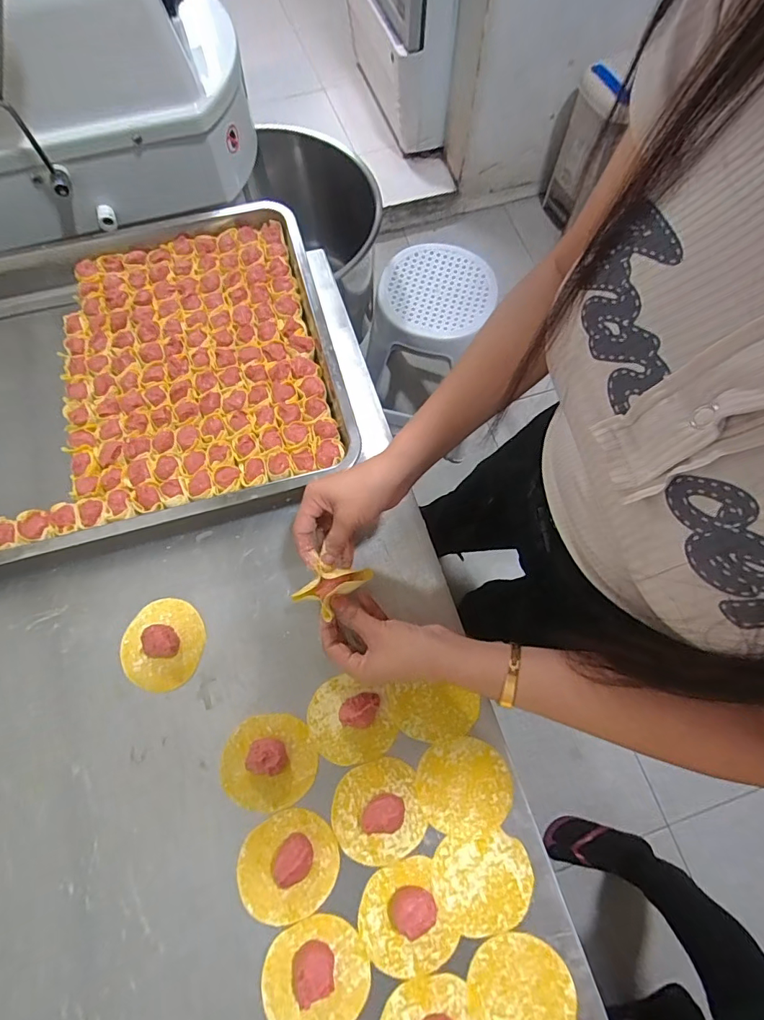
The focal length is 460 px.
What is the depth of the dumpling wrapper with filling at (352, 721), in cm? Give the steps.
Opposite edges: (330, 678), (373, 761)
Physical size ≈ 8.6 cm
Size in pixels = √((373 − 330)² + (761 − 678)²) = 93 px
Depth = focal length × physical size ÷ size in pixels = 460 × 8.6 ÷ 93 = 42.5 cm
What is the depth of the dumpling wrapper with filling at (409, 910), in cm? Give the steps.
Opposite edges: (383, 867), (426, 974)
Physical size ≈ 9.6 cm
Size in pixels = √((426 − 383)² + (974 − 867)²) = 115 px
Depth = focal length × physical size ÷ size in pixels = 460 × 9.6 ÷ 115 = 38.4 cm
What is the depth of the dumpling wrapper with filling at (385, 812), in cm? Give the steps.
Opposite edges: (383, 756), (383, 866)
Physical size ≈ 9.7 cm
Size in pixels = 866 − 756 = 110 px
Depth = focal length × physical size ÷ size in pixels = 460 × 9.7 ÷ 110 = 40.6 cm
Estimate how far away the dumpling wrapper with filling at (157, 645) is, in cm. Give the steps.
Opposite edges: (163, 598), (163, 693)
Physical size ≈ 9.3 cm
Size in pixels = 693 − 598 = 95 px
Depth = focal length × physical size ÷ size in pixels = 460 × 9.3 ÷ 95 = 45.0 cm
